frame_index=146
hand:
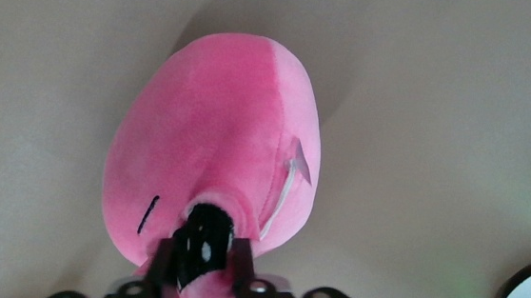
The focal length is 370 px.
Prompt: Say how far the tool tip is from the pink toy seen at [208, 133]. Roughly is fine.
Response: 6 cm.

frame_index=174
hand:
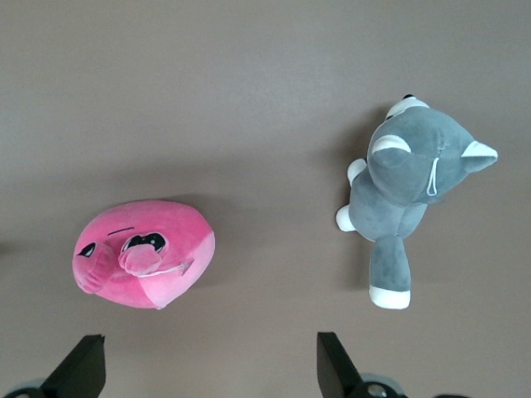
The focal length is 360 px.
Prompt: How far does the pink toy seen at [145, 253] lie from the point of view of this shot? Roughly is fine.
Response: 38 cm.

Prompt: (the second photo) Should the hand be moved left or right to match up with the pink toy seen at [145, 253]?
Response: Left.

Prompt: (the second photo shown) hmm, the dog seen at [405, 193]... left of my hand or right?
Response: Right.

